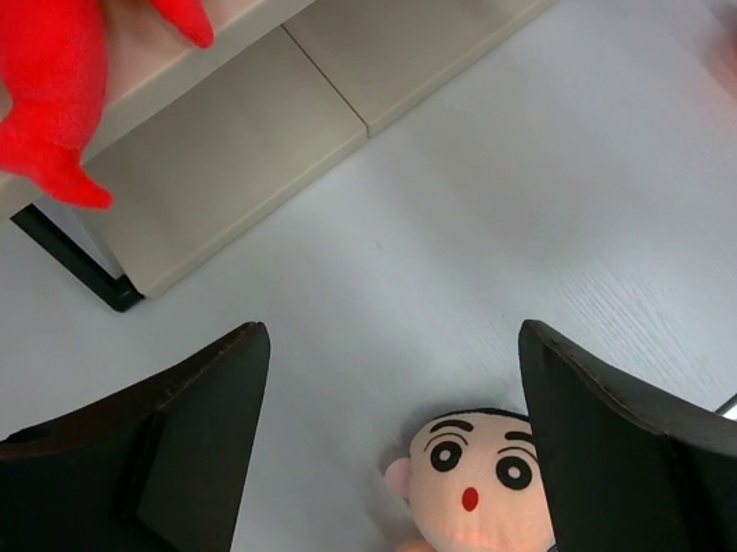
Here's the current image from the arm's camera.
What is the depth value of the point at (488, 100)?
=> About 479 millimetres.
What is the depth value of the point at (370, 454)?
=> About 433 millimetres.
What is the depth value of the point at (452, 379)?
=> About 441 millimetres.
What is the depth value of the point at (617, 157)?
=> About 468 millimetres.
